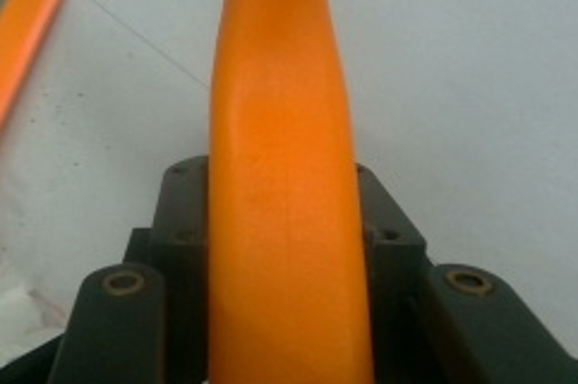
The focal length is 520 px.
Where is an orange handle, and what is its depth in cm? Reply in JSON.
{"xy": [291, 373], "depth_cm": 6.9}
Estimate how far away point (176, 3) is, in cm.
20.4
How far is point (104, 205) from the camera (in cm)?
17.2
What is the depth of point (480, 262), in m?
0.15
